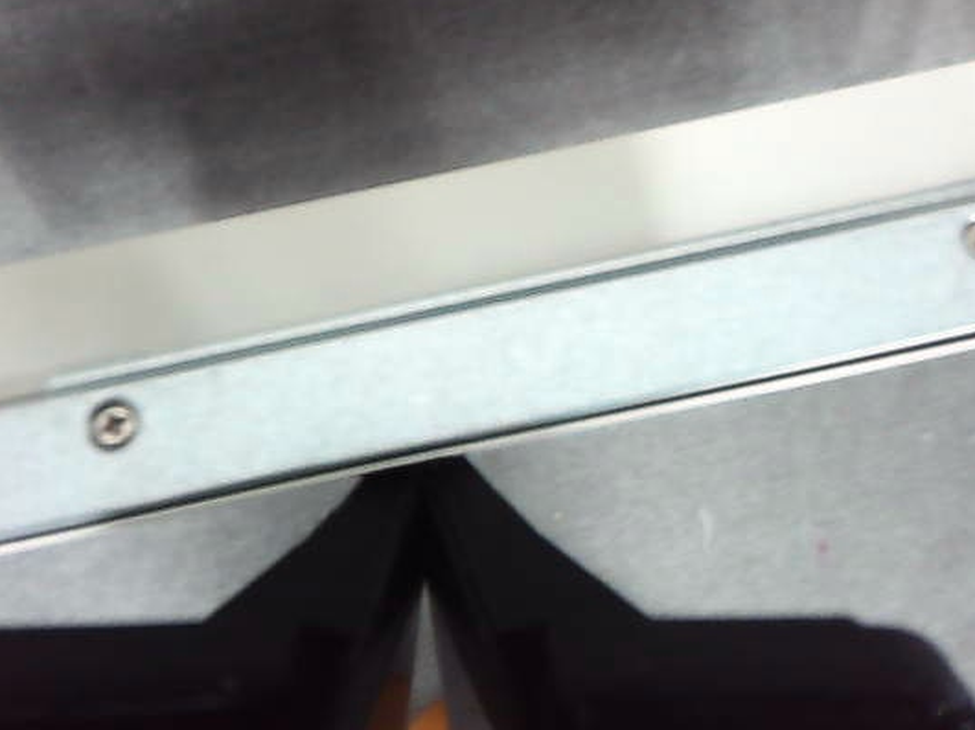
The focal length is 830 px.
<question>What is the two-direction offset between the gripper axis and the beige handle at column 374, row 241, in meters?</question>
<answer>0.009 meters to the left, 0.029 meters up.</answer>
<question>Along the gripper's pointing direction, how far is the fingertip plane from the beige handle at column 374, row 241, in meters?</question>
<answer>Approx. 0.030 meters.</answer>
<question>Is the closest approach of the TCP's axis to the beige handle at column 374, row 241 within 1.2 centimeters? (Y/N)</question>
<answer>N.</answer>
